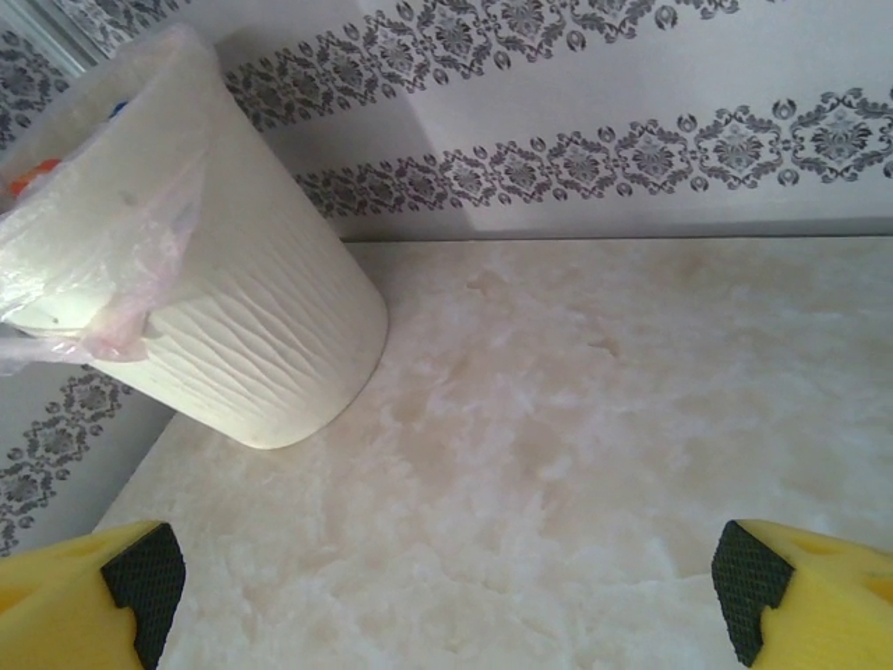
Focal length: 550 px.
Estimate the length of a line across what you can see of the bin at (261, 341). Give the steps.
True span ≈ 37.1 cm
Opposite edges: (53, 103), (286, 444)
Span in the image = √((286 − 53)² + (444 − 103)²) = 413 px
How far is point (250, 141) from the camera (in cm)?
39.7
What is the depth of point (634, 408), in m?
0.388
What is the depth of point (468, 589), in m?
0.369
